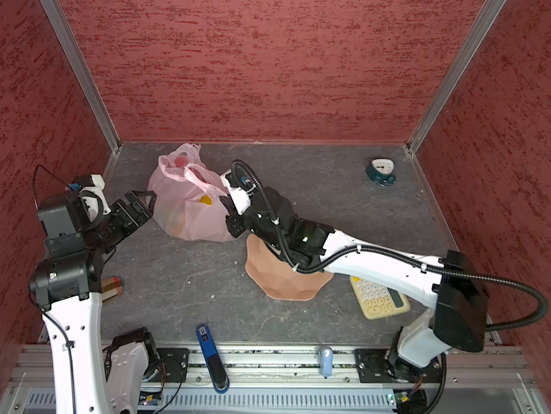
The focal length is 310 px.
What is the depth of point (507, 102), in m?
0.826
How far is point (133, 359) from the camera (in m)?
0.600
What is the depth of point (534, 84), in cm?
74.7
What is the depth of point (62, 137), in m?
0.939
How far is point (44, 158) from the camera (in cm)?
85.0
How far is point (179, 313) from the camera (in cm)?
83.7
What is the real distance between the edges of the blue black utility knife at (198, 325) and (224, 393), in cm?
15.6
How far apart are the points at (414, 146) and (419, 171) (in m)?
0.108
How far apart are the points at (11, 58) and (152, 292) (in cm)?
67.9
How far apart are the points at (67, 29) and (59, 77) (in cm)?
13.7
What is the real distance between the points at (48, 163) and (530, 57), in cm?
127.9
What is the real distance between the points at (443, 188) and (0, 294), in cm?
132.2
